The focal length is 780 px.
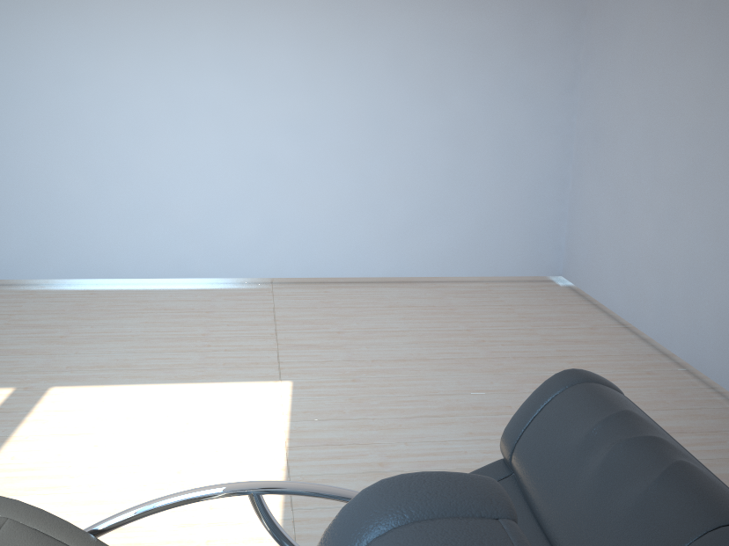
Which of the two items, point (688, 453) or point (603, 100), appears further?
point (603, 100)

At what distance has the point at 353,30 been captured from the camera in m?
5.54

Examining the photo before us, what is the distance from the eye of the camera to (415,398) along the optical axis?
3972mm

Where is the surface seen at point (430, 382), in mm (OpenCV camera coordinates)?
(354, 585, 4178)

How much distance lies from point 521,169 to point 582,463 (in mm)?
4624

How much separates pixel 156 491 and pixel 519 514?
1.79 m

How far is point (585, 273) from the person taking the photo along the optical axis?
19.1 feet

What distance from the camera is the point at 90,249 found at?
18.7 ft

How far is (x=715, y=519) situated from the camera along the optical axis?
126 centimetres

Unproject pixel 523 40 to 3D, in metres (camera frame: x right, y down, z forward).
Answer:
(1.17, -1.72, 5.74)

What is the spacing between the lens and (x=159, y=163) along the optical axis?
560cm

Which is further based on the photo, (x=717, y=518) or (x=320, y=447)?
(x=320, y=447)

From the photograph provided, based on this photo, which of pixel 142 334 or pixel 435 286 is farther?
pixel 435 286

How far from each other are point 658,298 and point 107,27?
404 cm

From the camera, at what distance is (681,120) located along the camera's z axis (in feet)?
14.7

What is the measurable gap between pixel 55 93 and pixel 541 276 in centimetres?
388

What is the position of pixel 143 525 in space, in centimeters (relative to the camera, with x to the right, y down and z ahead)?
(-79, 91, 283)

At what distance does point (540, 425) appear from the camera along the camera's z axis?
1.76 meters

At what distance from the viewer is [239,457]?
3329 mm

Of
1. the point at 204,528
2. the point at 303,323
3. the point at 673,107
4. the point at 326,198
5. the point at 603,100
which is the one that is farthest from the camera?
the point at 326,198

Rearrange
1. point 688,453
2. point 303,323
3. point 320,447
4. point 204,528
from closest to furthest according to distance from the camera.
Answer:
point 688,453 → point 204,528 → point 320,447 → point 303,323

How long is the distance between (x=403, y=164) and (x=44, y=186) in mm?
2603

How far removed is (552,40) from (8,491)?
15.3ft
